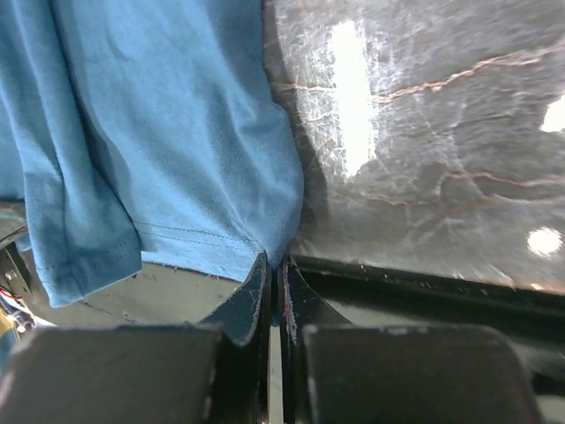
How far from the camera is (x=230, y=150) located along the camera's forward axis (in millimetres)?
133

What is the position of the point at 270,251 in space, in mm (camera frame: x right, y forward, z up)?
(-4, 133, -15)

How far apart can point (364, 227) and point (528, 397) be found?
103 millimetres

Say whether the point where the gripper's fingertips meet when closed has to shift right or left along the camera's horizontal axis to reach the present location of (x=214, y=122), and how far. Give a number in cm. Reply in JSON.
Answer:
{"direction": "left", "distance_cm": 2.3}

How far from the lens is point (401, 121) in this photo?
0.108 meters

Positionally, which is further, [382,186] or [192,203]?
[192,203]

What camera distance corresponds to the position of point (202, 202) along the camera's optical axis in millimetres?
153

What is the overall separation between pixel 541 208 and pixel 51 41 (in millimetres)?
193

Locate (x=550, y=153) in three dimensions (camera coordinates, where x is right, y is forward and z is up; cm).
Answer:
(7.3, 9.2, 1.6)

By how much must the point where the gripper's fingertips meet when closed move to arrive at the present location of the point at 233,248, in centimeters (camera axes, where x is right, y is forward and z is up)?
(-1.9, 0.6, 0.5)

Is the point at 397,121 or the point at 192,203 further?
the point at 192,203

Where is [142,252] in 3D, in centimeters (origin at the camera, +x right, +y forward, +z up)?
(-7.9, 19.8, -2.3)

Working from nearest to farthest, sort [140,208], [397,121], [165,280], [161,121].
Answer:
1. [397,121]
2. [161,121]
3. [140,208]
4. [165,280]

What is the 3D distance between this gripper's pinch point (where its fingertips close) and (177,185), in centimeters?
5.6

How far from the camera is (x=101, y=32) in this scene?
5.57 inches

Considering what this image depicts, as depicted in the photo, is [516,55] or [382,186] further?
[382,186]

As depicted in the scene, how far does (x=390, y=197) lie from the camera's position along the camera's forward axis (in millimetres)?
121

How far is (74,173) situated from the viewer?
0.523 feet

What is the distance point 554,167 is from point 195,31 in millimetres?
120

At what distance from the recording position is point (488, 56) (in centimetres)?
9.0

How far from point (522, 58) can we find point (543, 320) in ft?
0.280

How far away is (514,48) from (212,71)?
93 mm

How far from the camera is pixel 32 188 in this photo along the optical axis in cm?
16.2

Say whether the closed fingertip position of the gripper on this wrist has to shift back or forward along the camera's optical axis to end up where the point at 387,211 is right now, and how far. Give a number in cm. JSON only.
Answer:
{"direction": "back", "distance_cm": 2.5}

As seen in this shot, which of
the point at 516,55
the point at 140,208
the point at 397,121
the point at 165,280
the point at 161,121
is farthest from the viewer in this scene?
the point at 165,280

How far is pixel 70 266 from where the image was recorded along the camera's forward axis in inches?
6.59

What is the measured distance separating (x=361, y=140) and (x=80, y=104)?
5.19 inches
